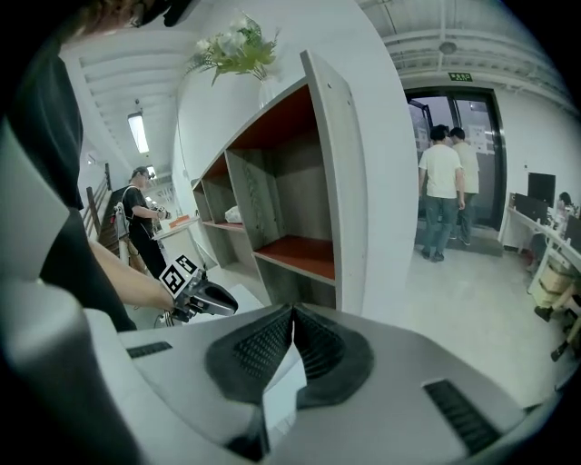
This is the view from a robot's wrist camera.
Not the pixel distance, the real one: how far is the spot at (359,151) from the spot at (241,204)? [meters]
About 0.279 meters, straight-line.

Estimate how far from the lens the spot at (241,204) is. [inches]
I'd say 12.8 inches.

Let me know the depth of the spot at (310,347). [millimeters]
It's about 76 millimeters away.

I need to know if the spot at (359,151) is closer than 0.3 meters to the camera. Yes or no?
Yes

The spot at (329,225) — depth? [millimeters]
322 millimeters, roughly.

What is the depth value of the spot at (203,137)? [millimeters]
It's 665 millimeters away.

